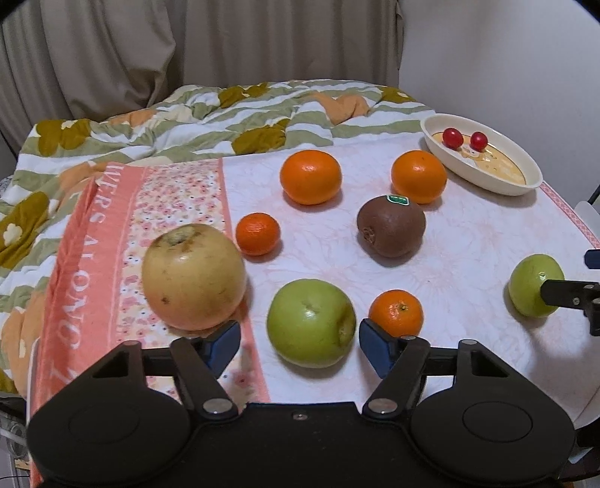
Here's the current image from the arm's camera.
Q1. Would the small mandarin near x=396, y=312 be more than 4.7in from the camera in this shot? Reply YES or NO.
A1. YES.

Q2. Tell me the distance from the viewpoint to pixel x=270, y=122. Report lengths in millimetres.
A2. 784mm.

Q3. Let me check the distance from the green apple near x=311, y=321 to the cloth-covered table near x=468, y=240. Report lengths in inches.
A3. 7.5in.

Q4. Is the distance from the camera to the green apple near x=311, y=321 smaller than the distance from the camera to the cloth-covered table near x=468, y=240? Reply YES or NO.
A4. YES.

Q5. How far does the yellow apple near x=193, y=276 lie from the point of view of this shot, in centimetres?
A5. 15.2cm.

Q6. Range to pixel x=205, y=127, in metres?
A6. 0.732m.

